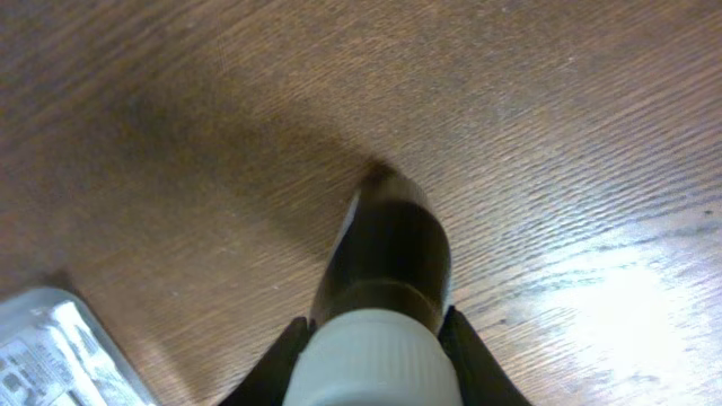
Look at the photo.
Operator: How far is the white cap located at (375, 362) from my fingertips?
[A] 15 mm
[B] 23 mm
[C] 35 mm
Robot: C
